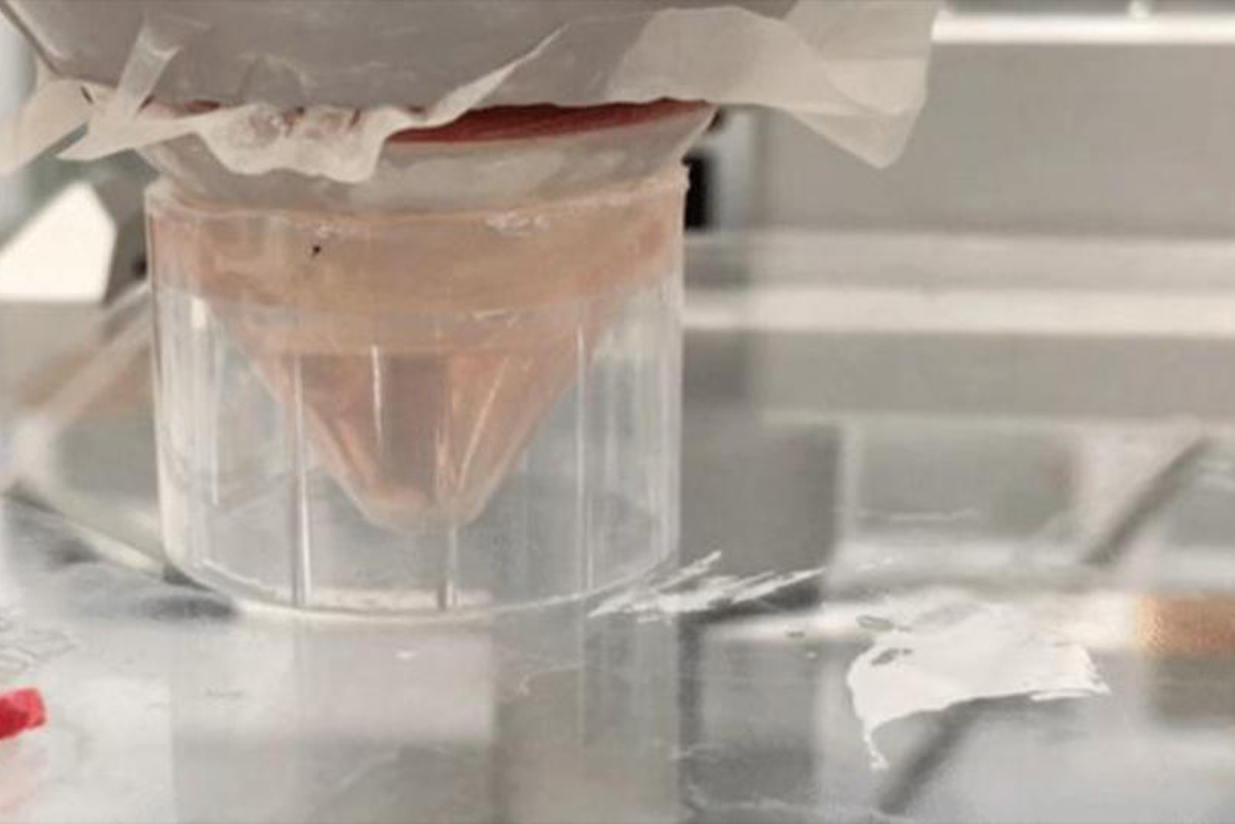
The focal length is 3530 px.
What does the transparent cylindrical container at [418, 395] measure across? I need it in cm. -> 2.9 centimetres.
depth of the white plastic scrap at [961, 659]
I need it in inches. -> 7.5 inches.
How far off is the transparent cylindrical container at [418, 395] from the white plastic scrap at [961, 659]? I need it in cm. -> 3.3 centimetres.
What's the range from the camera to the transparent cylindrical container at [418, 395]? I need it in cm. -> 19.3 centimetres.
